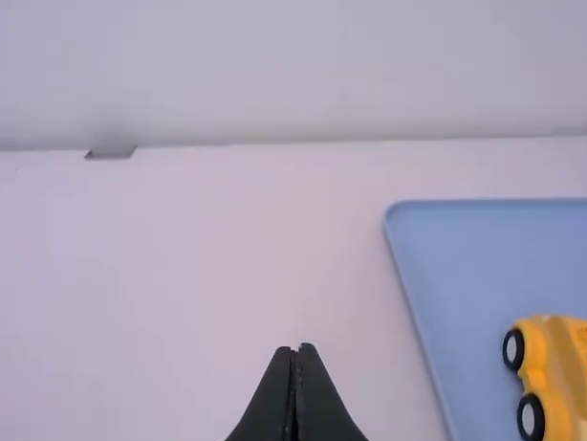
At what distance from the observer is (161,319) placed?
302mm

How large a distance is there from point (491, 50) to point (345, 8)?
0.666 feet

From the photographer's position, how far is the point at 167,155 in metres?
0.520

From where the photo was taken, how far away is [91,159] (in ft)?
1.686

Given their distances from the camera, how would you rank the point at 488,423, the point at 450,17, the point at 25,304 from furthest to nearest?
the point at 450,17 → the point at 25,304 → the point at 488,423

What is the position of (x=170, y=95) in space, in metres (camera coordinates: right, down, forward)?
(-0.171, -0.175, 0.524)

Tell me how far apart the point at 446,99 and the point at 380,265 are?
0.314 metres

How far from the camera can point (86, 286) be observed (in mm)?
330

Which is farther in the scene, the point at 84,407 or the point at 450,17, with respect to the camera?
the point at 450,17

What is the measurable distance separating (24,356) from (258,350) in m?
0.176

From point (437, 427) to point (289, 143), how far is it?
1.403ft

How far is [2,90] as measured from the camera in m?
0.516

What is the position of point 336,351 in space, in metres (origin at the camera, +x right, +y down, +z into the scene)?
(0.032, 0.098, 0.277)

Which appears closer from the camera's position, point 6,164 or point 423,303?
point 423,303

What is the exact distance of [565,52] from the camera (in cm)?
49.9

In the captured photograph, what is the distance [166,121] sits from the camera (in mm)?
547

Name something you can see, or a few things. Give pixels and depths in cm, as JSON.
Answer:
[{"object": "taxi", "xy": [562, 372], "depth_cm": 22.1}]

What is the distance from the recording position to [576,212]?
1.296ft
